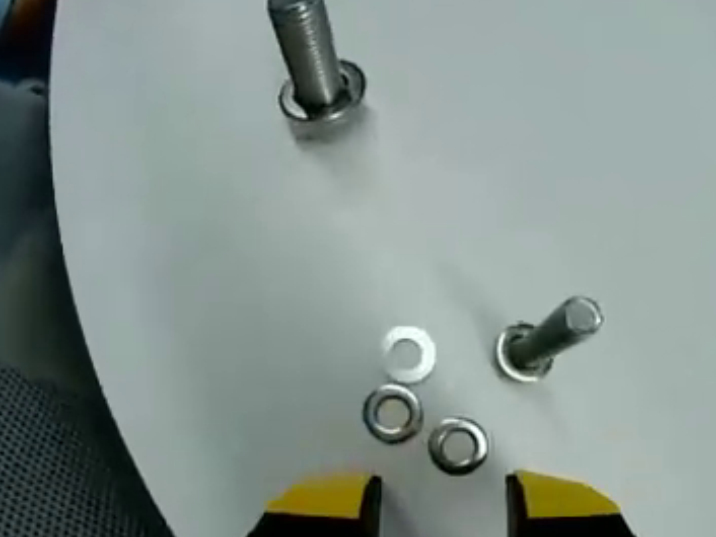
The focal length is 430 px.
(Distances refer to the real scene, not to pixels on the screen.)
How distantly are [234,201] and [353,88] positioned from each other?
2.65 inches

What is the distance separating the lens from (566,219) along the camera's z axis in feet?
0.490

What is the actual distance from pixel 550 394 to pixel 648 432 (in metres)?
0.042

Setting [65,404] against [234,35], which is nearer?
[65,404]

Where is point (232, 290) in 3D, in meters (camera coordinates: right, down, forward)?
(-0.049, 0.008, 0.160)

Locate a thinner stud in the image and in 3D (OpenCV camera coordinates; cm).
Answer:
(550, 341), at (4.7, 1.8, 9.6)

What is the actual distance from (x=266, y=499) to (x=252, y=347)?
55 millimetres

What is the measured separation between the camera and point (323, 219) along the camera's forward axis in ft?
0.539

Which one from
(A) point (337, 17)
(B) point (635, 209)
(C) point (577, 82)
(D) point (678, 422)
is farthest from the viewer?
(A) point (337, 17)

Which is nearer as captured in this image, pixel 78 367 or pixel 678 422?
pixel 678 422

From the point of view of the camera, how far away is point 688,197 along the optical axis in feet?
0.474

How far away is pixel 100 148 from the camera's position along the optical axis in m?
0.203

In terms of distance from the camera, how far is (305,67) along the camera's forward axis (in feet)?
0.476

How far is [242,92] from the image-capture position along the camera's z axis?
0.644 feet

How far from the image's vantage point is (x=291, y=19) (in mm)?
123

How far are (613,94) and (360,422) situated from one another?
18.5cm

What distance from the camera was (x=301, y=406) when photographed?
142 mm

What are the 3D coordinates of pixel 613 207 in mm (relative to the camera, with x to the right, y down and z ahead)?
(101, -26, 148)
